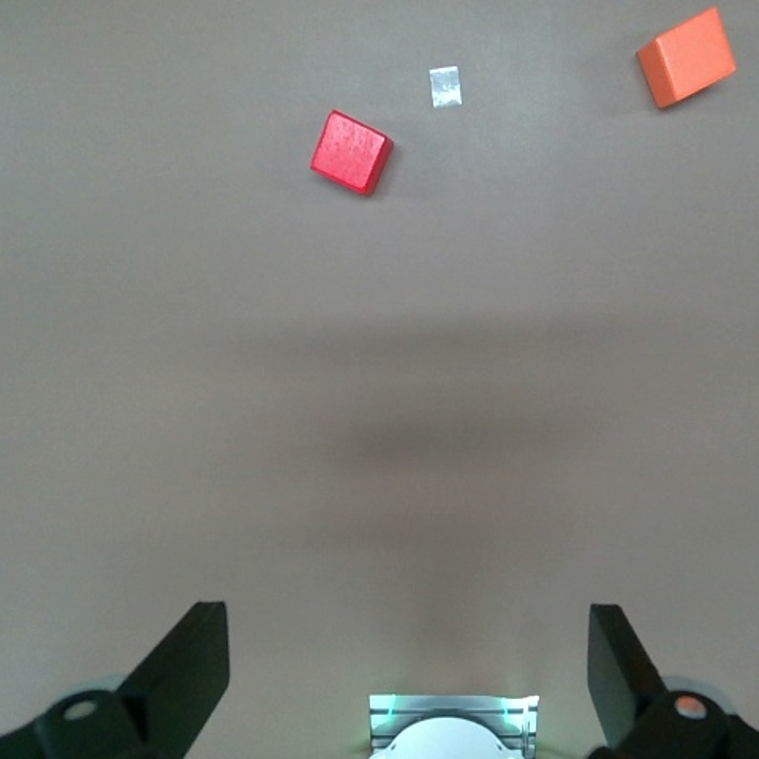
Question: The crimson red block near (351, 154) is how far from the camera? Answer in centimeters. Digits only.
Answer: 48.3

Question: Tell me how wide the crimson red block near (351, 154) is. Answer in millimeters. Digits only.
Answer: 54

